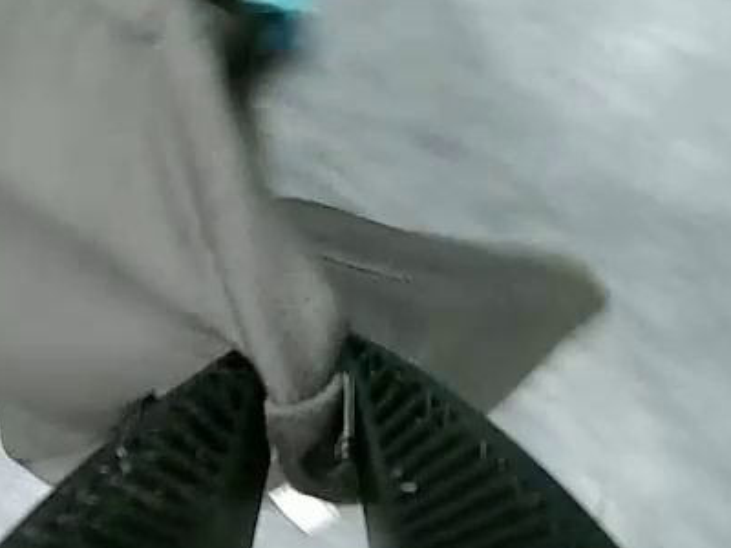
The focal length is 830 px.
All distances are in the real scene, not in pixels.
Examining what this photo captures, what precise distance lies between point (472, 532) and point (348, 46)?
7.39 inches

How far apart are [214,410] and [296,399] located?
0.01 metres

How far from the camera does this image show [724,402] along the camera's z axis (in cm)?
26.8

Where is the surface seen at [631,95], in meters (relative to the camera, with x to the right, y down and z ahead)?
(0.081, -0.054, 0.253)

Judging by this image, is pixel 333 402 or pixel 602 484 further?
pixel 602 484

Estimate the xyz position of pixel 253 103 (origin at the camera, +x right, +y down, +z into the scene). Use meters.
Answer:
(-0.035, -0.053, 0.253)

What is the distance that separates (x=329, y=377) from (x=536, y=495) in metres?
0.04

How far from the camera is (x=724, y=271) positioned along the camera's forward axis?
26.2 cm

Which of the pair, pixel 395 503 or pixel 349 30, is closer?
pixel 395 503

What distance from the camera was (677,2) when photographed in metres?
0.25

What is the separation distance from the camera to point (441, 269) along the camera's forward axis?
25.0 centimetres

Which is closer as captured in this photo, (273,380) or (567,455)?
(273,380)

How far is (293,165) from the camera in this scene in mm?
255

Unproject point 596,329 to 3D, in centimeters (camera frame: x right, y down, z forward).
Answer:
(7.2, 1.7, 26.4)

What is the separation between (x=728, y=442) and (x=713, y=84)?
0.11 m

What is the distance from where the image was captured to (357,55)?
25.0cm

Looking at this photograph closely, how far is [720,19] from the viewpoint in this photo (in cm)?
25.0

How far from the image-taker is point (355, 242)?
250mm

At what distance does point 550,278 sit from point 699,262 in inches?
1.83

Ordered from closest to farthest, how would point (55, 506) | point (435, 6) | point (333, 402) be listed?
point (55, 506), point (333, 402), point (435, 6)

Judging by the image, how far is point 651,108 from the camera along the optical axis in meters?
0.25

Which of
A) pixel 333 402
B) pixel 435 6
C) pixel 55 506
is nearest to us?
pixel 55 506

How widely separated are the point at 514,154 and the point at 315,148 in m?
0.06
